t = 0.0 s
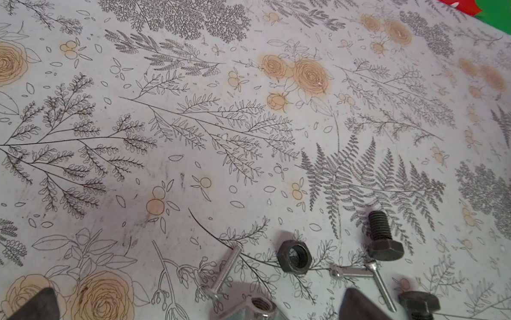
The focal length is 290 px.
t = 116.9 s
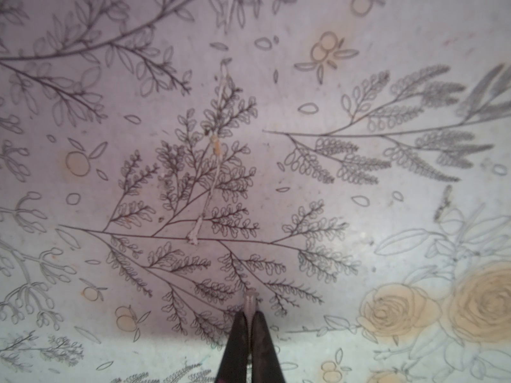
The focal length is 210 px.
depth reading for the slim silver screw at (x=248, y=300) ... 9.2 cm.
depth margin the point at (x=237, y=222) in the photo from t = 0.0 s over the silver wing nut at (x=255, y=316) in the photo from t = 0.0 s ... 3.3 cm.
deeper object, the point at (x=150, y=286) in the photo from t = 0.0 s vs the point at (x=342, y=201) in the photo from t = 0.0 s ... The point at (x=342, y=201) in the photo from t = 0.0 s.
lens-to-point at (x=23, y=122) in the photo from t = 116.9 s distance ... 7.8 cm.
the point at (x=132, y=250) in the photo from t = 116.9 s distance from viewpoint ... 8.9 cm.
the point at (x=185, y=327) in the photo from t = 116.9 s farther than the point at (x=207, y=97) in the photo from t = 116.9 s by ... 2.4 cm.
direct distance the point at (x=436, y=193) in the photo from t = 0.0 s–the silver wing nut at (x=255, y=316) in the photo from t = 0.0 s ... 21.8 cm.
